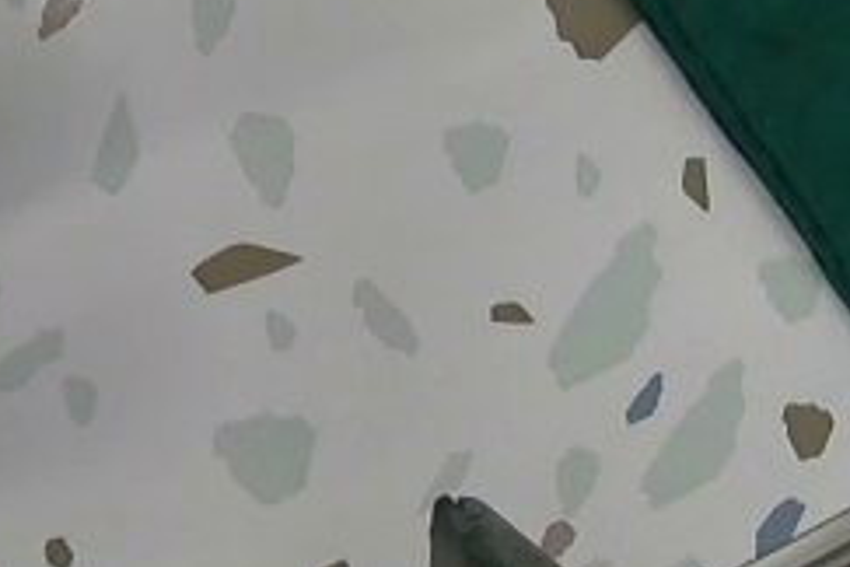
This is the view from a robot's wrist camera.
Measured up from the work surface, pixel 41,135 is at 0mm.
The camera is 189mm above the work surface.
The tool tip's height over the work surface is 74mm.
